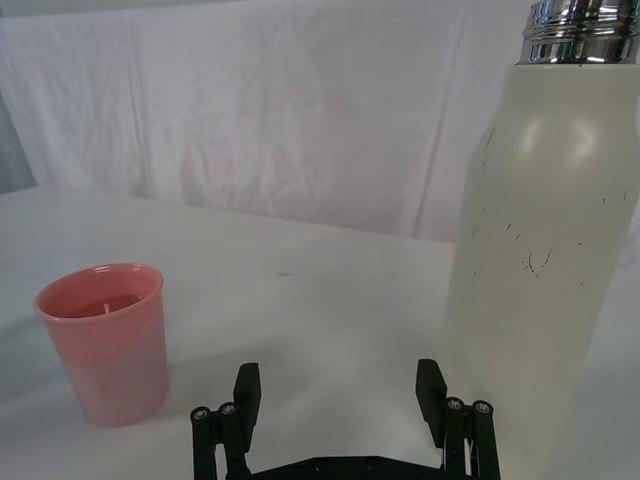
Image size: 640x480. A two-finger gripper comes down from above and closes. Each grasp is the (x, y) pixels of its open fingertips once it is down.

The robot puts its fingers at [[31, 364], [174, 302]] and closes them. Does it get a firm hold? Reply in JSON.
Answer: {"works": true}

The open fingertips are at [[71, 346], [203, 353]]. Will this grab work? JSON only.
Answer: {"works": false, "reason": "finger_hits_object"}

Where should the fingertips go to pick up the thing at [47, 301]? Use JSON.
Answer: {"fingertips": [[24, 354], [184, 308]]}

